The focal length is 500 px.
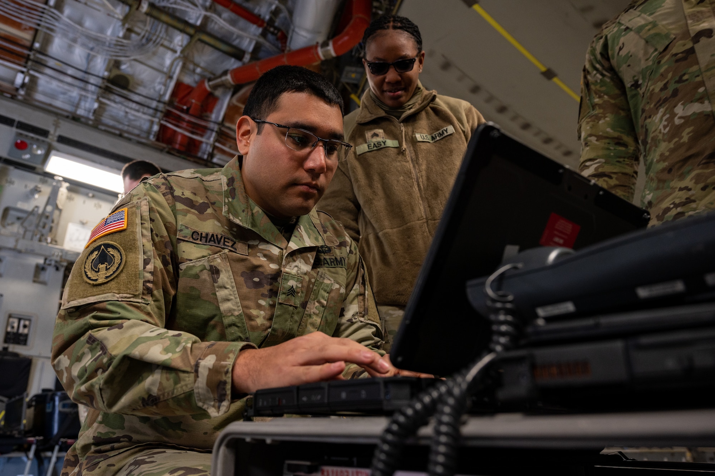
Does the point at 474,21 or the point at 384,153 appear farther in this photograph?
the point at 474,21

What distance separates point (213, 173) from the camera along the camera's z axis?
1365mm

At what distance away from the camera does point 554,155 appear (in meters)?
4.48

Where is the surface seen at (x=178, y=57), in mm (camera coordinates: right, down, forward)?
(-1638, -1647, 4531)

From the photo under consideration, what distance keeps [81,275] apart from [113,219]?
16 cm

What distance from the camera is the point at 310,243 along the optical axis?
1.31m

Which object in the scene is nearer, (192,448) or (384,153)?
(192,448)

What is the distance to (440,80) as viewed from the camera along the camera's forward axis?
12.2 feet

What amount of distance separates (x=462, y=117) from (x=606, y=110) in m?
0.64

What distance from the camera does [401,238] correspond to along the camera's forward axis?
1820 mm

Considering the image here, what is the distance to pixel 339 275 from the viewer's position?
4.46ft

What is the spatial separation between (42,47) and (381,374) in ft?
15.9

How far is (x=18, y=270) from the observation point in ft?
14.9

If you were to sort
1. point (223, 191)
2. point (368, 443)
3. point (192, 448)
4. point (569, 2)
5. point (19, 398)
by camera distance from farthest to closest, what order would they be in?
point (19, 398), point (569, 2), point (223, 191), point (192, 448), point (368, 443)

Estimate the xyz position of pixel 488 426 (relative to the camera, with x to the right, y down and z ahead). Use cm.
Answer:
(10, 15, 39)

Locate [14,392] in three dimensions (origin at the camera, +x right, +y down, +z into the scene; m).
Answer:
(-2.87, 1.30, 4.15)

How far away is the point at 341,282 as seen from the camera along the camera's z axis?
1356mm

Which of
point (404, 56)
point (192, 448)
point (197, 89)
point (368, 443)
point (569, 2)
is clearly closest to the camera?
point (368, 443)

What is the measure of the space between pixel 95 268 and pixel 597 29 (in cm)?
341

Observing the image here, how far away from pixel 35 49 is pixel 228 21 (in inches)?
64.6

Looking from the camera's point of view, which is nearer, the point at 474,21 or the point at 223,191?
the point at 223,191

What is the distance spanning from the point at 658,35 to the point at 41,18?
4.44m

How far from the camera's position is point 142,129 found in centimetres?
497
